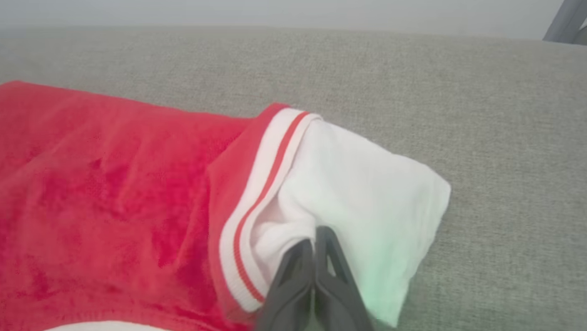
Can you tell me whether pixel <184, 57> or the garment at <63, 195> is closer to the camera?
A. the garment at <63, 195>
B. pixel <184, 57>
A
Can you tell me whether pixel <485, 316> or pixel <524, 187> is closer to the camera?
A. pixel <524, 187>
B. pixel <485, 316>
B
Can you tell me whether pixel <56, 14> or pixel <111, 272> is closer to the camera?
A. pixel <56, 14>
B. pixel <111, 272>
B
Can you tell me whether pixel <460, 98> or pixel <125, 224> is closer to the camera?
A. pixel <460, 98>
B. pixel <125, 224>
B
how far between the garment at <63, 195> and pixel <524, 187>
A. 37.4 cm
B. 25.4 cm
B
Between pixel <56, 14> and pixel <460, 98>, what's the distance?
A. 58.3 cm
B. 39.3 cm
A
